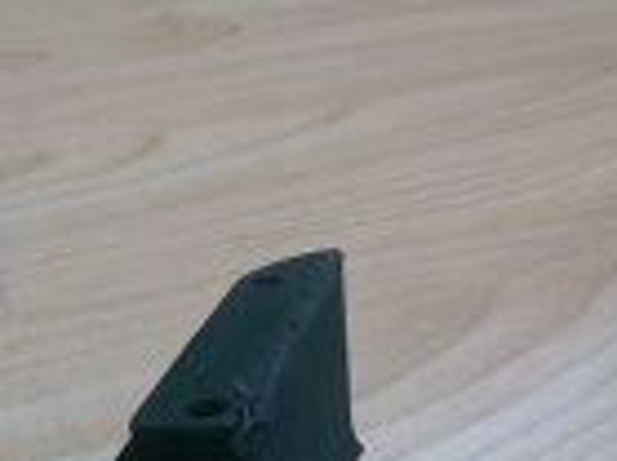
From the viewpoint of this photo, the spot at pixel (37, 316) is 25.6 centimeters away.
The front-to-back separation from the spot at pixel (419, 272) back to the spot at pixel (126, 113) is 5.9 centimeters.
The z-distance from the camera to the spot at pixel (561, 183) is 30.4 centimeters.
